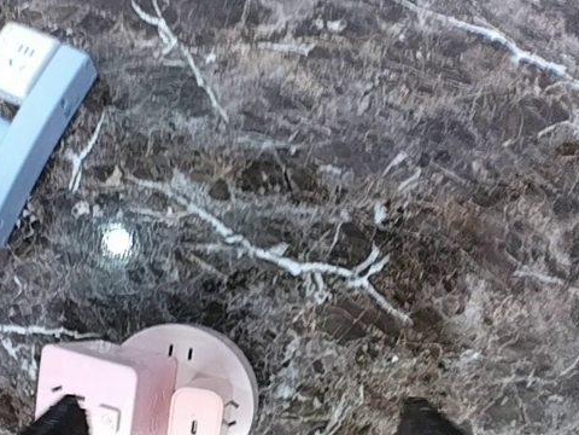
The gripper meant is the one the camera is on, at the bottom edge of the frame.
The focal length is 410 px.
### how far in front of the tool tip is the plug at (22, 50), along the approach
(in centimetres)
25.0cm.

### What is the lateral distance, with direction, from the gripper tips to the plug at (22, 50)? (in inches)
7.1in left.

